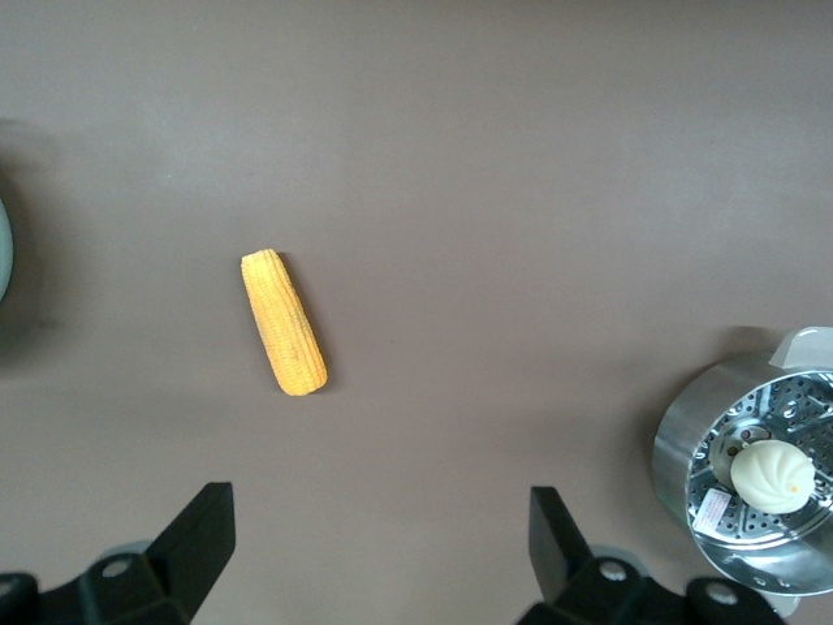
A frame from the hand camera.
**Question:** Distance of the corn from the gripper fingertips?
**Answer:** 358 mm

